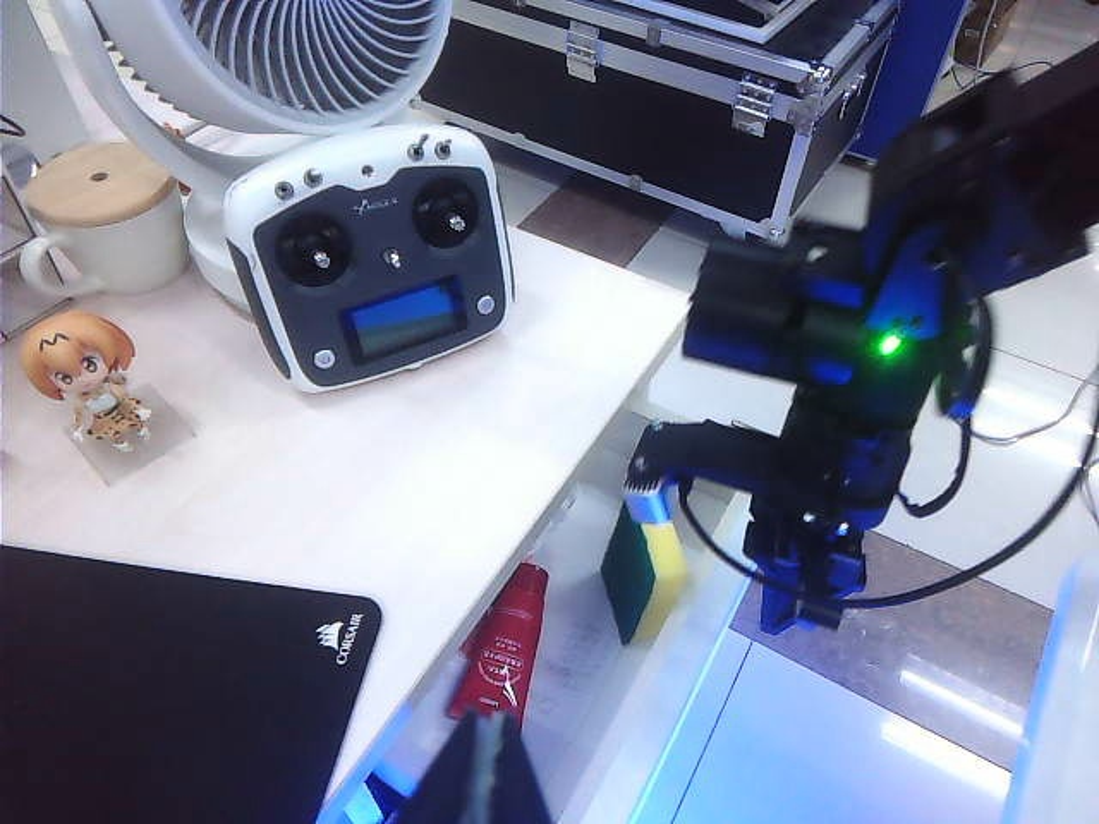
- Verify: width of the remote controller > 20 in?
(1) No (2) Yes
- (1)
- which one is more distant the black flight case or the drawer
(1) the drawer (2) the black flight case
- (2)
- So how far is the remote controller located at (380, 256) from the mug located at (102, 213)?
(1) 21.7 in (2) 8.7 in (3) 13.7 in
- (2)
